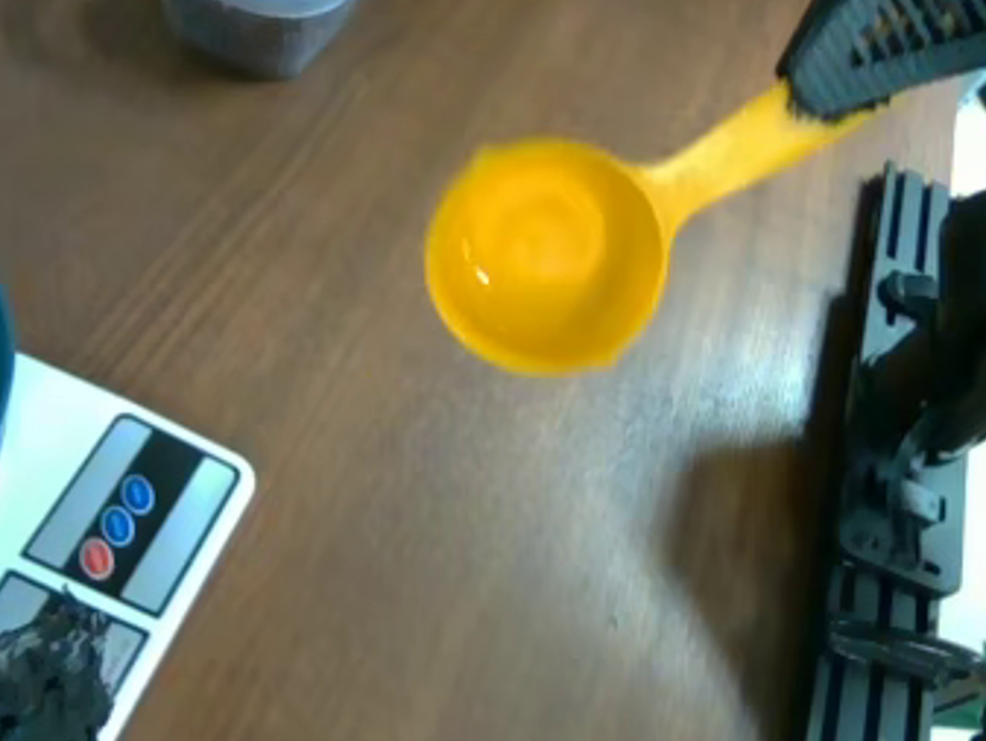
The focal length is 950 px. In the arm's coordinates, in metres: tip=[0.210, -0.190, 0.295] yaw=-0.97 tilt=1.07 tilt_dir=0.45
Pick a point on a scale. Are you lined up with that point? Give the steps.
Scale: pixel (100, 528)
Spot straight below the gripper: below the image
Offset right in the image ≈ -0.108 m
Offset up in the image ≈ 0.119 m
Image right, in the arm's axes = (cos(yaw), sin(yaw)) = (cos(-0.97), sin(-0.97)) = (0.565, -0.825)
Image up, in the arm's axes = (-sin(yaw), cos(yaw)) = (0.825, 0.565)
Move = offset right · image right + offset up · image up = -0.108 · (0.565, -0.825) + 0.119 · (0.825, 0.565) = (0.037, 0.156) m
Goal = tip + move = (0.210, -0.190) + (0.037, 0.156) = (0.247, -0.034) m
Distance to move = √(0.037² + 0.156²) = 0.160 m
Lined up (within 0.02 m)? 0.160 ≥ 0.02, so no
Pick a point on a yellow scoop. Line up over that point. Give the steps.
Yellow scoop: pixel (554, 224)
Spot straight below the gripper: below the image
Offset right in the image ≈ 0.025 m
Offset up in the image ≈ 0.149 m
Image right, in the arm's axes = (cos(yaw), sin(yaw)) = (cos(-0.97), sin(-0.97)) = (0.565, -0.825)
Image up, in the arm's axes = (-sin(yaw), cos(yaw)) = (0.825, 0.565)
Move = offset right · image right + offset up · image up = 0.025 · (0.565, -0.825) + 0.149 · (0.825, 0.565) = (0.137, 0.064) m
Goal = tip + move = (0.210, -0.190) + (0.137, 0.064) = (0.347, -0.126) m
Distance to move = √(0.137² + 0.064²) = 0.151 m
Lined up before the move (within 0.02 m)? 0.151 ≥ 0.02, so no
